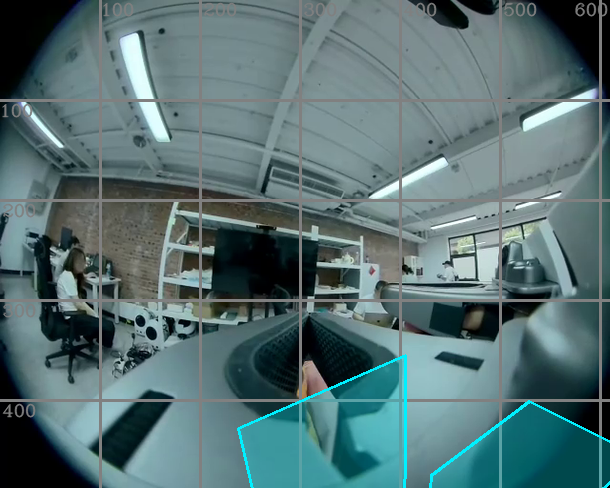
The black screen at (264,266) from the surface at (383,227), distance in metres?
Around 3.13 meters, point to point.
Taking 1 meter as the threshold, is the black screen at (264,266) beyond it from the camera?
Yes
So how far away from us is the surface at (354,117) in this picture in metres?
Close to 1.18 meters.
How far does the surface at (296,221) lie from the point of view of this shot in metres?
The surface at (296,221) sits about 2.76 meters away.
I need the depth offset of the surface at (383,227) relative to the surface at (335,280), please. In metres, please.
That's about 0.53 meters.
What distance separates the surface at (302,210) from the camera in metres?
Looks like 2.85 meters.
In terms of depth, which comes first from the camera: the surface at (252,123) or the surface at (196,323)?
The surface at (252,123) is closest.
